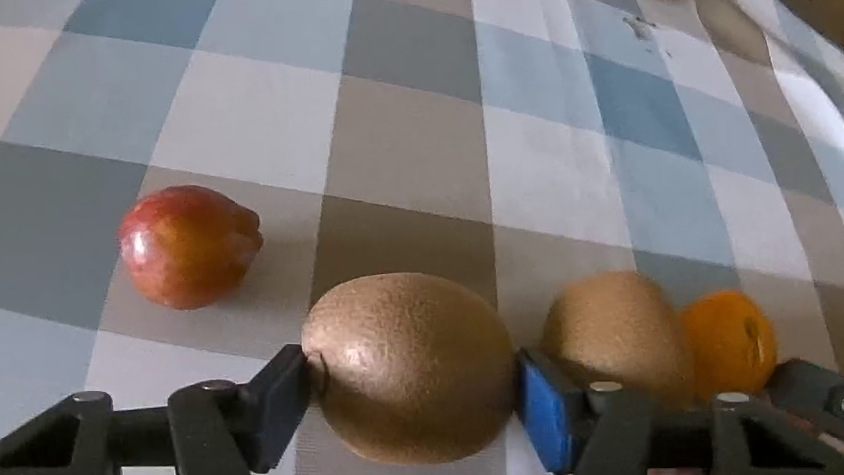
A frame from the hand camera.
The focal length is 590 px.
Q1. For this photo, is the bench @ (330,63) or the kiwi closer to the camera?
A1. The kiwi is in front.

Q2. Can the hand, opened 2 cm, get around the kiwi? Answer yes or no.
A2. no

